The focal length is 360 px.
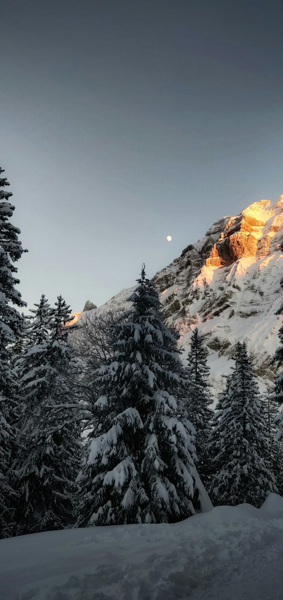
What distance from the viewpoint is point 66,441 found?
1735 cm

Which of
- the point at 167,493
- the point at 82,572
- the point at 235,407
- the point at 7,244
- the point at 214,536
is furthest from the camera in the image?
the point at 235,407

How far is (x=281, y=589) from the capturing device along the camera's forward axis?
4590 millimetres

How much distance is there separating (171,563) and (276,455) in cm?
3148

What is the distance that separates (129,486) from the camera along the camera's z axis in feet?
34.4

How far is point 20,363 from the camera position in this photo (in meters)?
20.2

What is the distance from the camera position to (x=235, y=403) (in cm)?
2387

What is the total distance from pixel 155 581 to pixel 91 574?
794 millimetres

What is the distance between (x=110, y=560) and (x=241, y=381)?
20.1 meters

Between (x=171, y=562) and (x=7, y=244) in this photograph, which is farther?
(x=7, y=244)

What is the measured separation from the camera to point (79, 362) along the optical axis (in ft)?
55.7

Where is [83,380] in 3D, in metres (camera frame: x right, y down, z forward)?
(-2.64, 3.63, 16.85)

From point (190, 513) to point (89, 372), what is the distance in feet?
20.7

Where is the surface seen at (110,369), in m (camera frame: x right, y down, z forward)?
(-1.00, 2.24, 11.96)

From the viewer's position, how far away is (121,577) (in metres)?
4.75

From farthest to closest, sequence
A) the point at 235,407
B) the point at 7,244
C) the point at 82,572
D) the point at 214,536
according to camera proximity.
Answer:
the point at 235,407, the point at 7,244, the point at 214,536, the point at 82,572

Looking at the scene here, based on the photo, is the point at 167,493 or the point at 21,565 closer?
the point at 21,565

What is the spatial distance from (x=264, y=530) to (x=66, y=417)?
367 inches

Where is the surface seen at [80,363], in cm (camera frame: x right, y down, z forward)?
(-289, 296, 1738)

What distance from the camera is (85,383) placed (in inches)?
584

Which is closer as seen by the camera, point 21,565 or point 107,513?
point 21,565

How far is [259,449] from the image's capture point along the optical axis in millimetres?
23616

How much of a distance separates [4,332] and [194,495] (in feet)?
28.2
